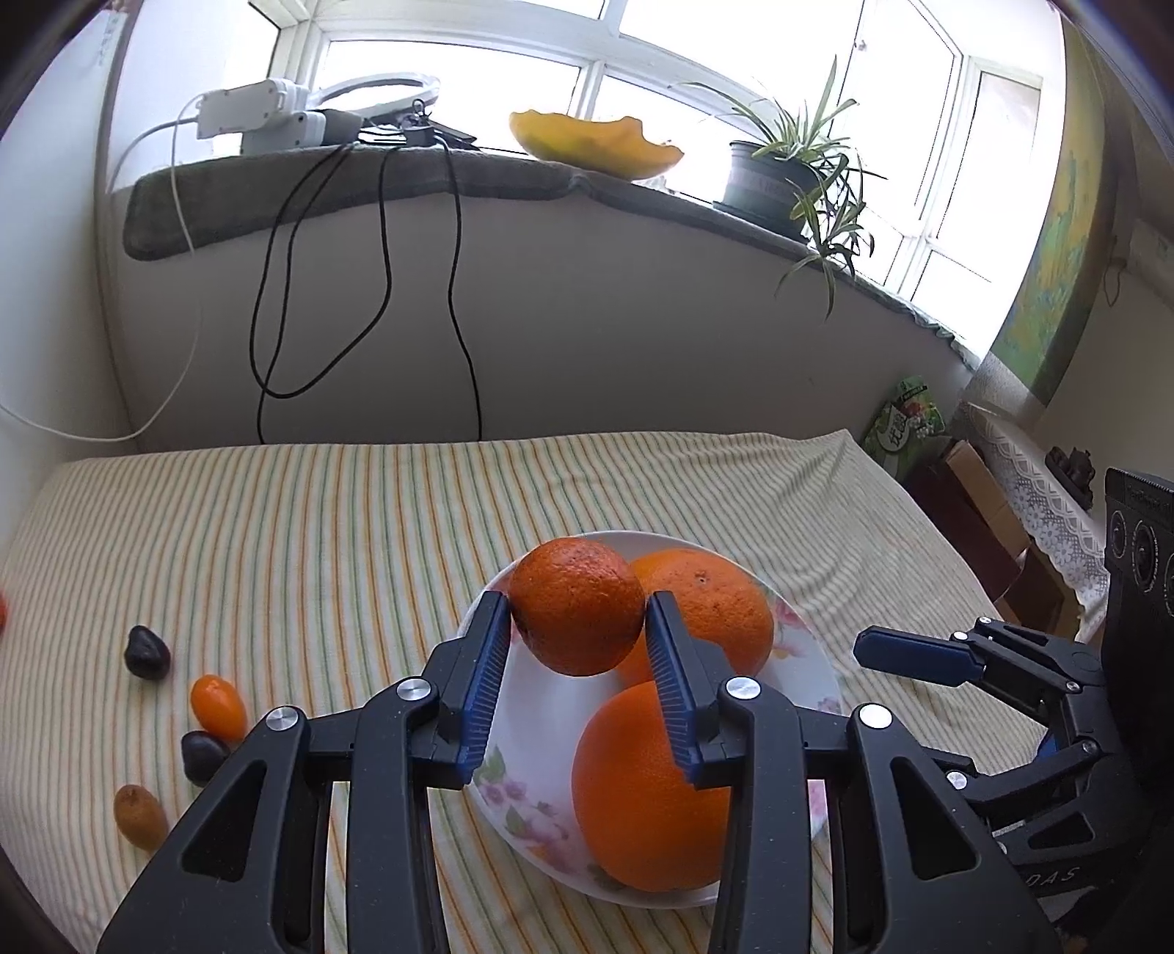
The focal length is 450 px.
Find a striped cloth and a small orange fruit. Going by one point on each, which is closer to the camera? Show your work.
Striped cloth: at (303, 574), depth ~ 19.5 cm
Small orange fruit: at (577, 597), depth ~ 10.5 cm
Comparison: 10.5 < 19.5
Closer: small orange fruit
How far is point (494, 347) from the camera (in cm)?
42.1
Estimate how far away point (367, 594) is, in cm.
20.2
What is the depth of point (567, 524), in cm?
27.3
